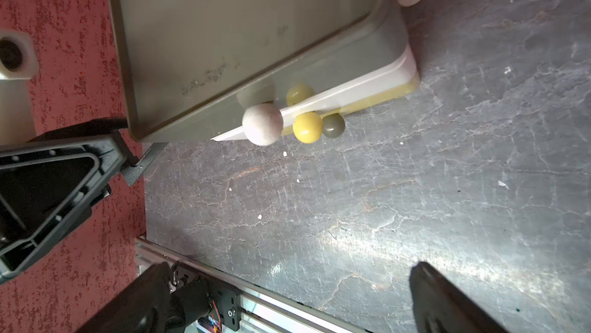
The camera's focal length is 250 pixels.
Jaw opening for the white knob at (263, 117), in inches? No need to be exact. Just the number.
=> 1
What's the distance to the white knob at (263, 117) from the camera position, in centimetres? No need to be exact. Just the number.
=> 16
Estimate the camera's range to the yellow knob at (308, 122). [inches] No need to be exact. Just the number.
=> 9
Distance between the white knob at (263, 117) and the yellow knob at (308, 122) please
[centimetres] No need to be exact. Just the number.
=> 8
